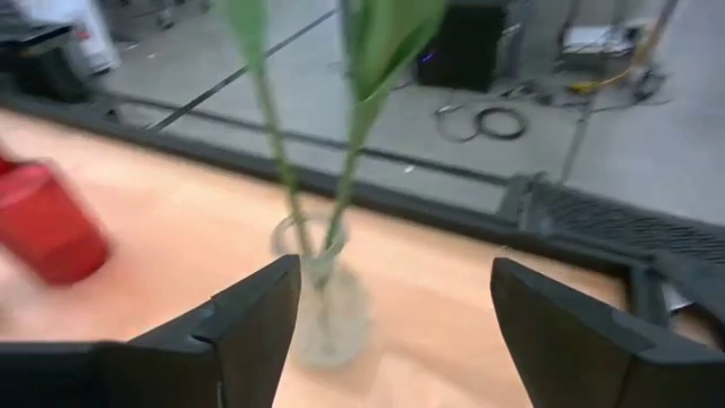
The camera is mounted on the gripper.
To avoid crossing, the arm entering from the image's right edge should take which object, the stem @ (261, 74) or the red vase @ (51, 236)?
Answer:
The stem.
Would a line sliding down from the top of the photo reach the red vase @ (51, 236) before the stem @ (261, 74)?
Answer:
No.
If the red vase @ (51, 236) and the stem @ (261, 74) were towed in a line straight toward the camera, would the stem @ (261, 74) be in front?
Answer:
Yes.
If a detector's box for the red vase @ (51, 236) landed squarely on the stem @ (261, 74), is the box displaced to the left or right of where it belongs?
Answer:
Right.
